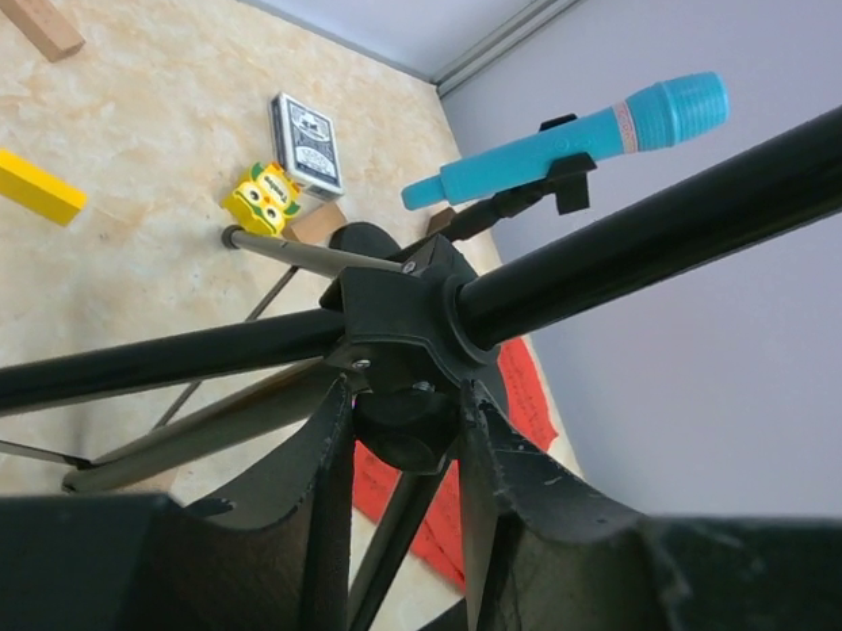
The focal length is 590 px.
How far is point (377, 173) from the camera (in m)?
0.655
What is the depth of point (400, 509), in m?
0.182
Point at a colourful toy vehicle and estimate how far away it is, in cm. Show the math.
Location: (263, 206)
Edge pixels: (241, 176), (286, 221)
Apparent size = sqrt((286 - 241)^2 + (221 - 176)^2) = 64 px
True size ≈ 5.0 cm
Distance = focal length * true size / apparent size = 590 * 5.0 / 64 = 46.1 cm
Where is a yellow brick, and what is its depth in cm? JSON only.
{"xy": [11, 176], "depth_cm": 32.3}
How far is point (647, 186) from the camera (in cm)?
75.9
